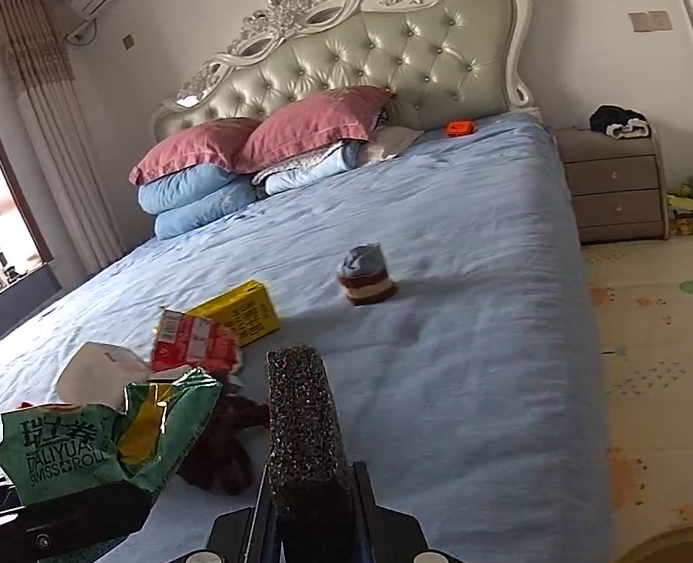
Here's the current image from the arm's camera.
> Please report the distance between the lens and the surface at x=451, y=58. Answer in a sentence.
I'd estimate 1.77 m.
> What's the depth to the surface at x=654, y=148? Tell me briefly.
Around 1.37 m.
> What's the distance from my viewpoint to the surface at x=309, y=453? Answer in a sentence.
It's 0.09 m away.
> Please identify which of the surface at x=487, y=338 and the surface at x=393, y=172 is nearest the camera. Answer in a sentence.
The surface at x=487, y=338 is in front.
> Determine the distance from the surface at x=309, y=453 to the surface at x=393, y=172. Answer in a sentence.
They're about 1.24 m apart.
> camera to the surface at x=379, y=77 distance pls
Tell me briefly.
1.93 m or so.
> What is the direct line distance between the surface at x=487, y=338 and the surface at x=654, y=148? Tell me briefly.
Somewhere around 1.59 m.
